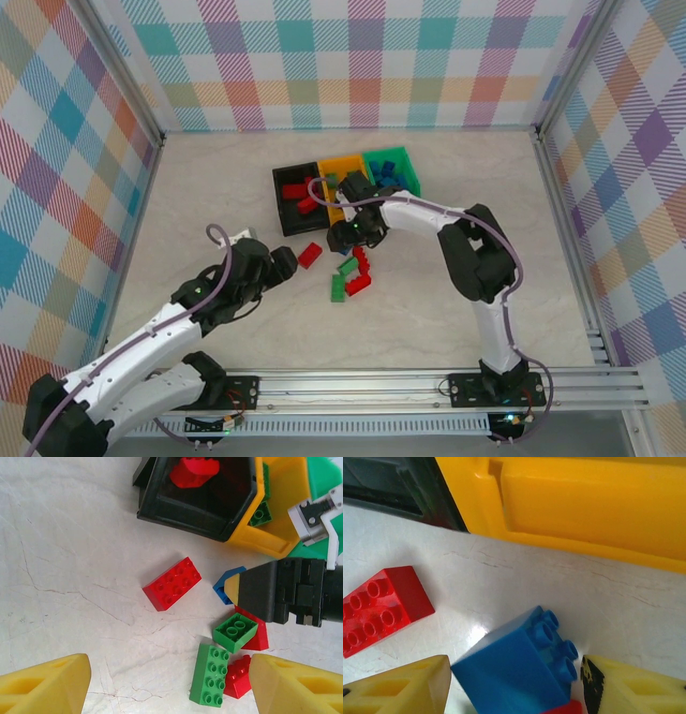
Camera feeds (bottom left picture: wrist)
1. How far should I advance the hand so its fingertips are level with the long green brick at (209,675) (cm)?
9.8 centimetres
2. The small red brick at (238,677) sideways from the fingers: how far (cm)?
Right by 8.0 centimetres
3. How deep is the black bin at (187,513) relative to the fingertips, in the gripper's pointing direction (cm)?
17.0 centimetres
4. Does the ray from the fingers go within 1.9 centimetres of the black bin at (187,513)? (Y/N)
N
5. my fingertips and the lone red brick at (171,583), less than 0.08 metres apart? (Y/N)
N
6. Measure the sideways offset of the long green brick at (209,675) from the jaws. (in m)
Right by 0.045 metres
